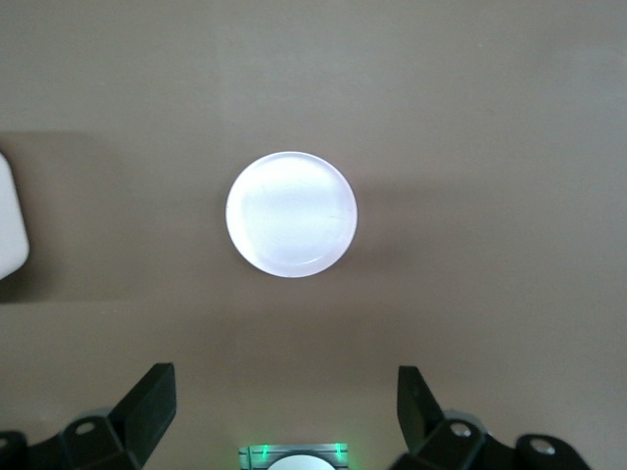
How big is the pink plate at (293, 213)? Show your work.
Physical size ≈ 18.8 cm
Opposite edges: (225, 214), (357, 214)
Apparent size = 357 - 225 = 132 px
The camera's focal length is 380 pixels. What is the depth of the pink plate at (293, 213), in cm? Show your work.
Depth = focal length * physical size / apparent size = 380 * 18.8 / 132 = 54.1 cm
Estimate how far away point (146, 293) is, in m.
0.594
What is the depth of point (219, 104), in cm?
51.7
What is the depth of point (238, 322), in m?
0.608
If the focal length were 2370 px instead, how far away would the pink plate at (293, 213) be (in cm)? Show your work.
Depth = focal length * physical size / apparent size = 2370 * 18.8 / 132 = 337.5 cm
